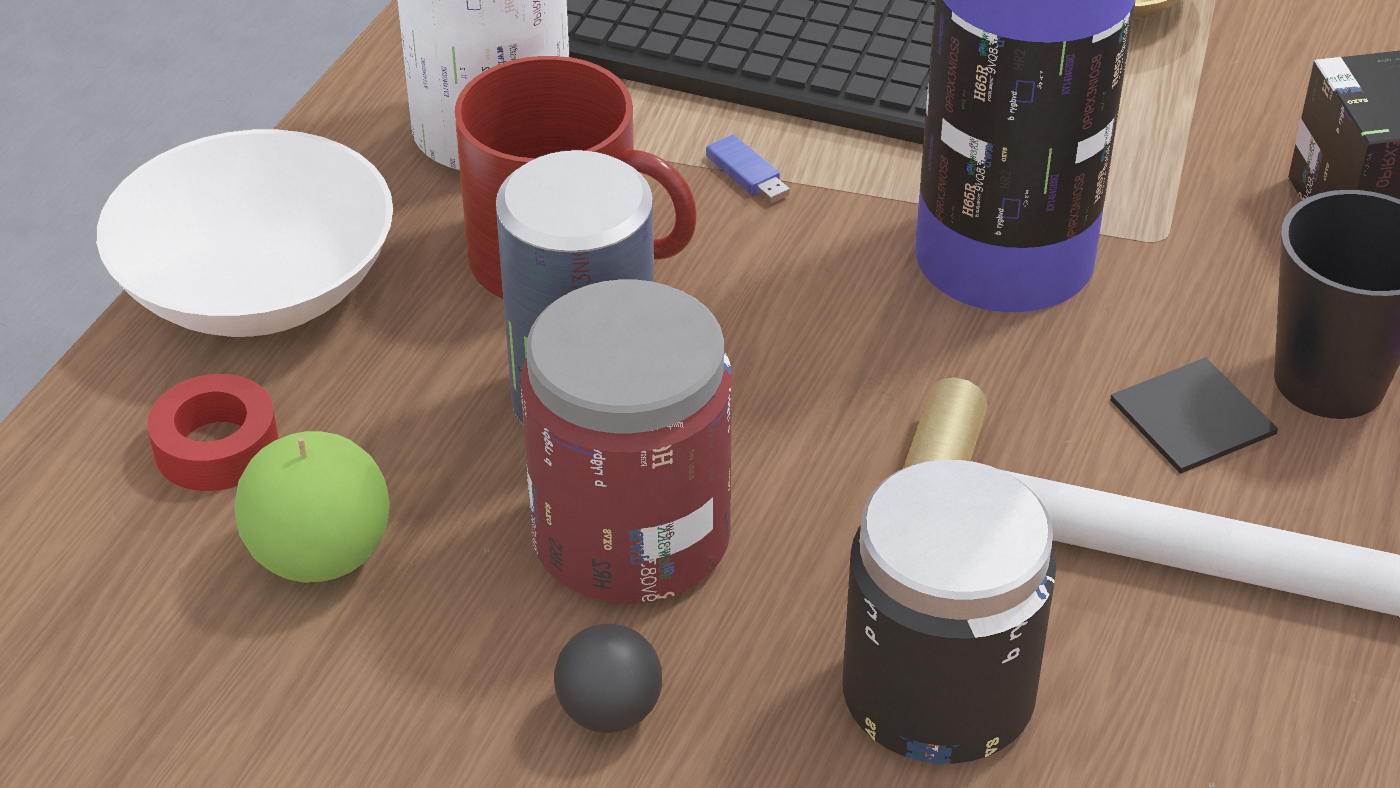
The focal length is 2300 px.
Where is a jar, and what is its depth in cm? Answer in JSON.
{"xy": [948, 611], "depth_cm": 84.0}
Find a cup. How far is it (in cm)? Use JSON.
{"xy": [1330, 319], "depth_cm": 99.8}
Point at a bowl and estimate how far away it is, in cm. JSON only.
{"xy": [246, 230], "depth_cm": 113.4}
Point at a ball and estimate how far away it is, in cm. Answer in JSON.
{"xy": [608, 678], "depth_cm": 88.7}
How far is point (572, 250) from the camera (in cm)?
94.8
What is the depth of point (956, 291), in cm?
110.0
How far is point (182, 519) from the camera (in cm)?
100.0
